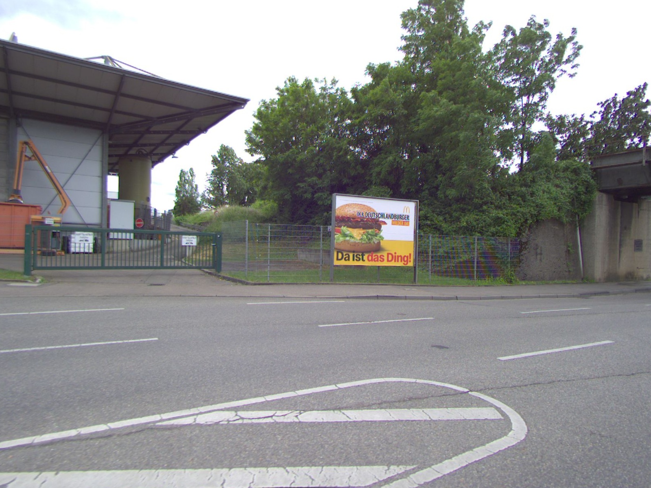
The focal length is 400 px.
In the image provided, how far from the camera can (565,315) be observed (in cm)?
964

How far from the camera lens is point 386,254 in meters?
16.2

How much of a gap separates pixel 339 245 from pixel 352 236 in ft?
2.19

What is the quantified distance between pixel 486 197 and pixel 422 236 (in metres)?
3.54

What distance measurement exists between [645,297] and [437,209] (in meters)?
9.75

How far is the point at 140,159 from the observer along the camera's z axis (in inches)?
1238

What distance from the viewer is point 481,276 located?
1897 cm

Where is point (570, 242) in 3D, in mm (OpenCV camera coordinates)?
(12457, -79, 21071)

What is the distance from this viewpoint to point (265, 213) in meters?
38.5

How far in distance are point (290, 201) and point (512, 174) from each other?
15.5 metres

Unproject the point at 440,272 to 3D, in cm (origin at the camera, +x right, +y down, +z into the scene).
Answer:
(548, 132, 1942)

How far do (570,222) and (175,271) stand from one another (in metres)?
19.6

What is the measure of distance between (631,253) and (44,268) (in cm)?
2869

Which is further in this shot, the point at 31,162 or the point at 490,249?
the point at 31,162

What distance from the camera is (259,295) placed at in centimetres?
1178

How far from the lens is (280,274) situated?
16583mm

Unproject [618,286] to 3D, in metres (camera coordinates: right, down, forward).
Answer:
(12.95, 1.83, 18.41)

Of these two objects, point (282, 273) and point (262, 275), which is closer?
point (262, 275)

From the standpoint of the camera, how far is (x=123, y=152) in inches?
1219

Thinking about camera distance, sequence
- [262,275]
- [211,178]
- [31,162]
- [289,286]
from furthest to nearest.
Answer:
[211,178] → [31,162] → [262,275] → [289,286]

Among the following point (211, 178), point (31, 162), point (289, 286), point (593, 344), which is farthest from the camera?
point (211, 178)

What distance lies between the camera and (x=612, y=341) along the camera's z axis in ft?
23.1
